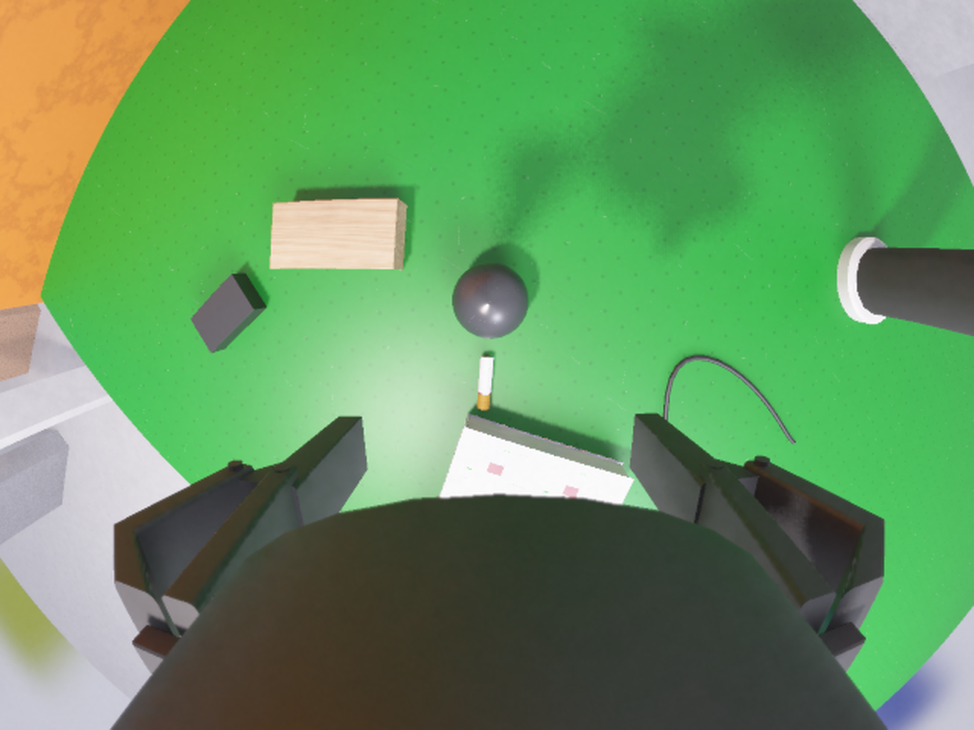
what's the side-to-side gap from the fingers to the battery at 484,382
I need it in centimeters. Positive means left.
+1.0

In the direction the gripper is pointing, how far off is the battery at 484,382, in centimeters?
19.1

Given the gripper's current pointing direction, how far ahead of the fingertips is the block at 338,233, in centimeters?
16.7

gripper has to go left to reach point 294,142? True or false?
true

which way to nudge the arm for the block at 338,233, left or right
left

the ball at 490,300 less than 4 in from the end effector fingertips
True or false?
false

